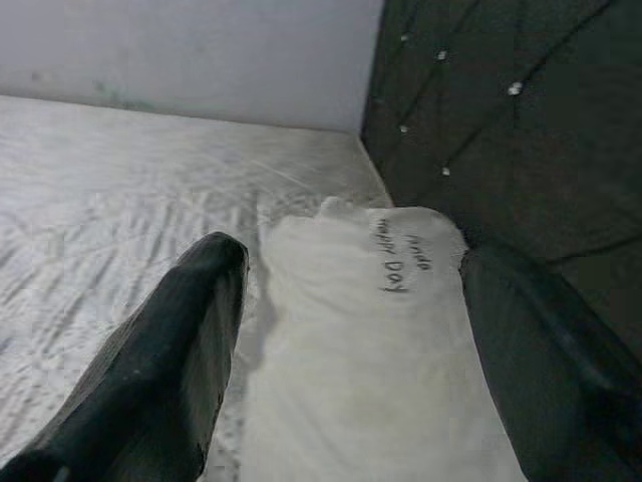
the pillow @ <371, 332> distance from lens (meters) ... 0.418
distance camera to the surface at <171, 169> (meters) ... 1.029
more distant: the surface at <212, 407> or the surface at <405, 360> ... surface at <405, 360>
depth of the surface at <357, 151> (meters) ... 1.292
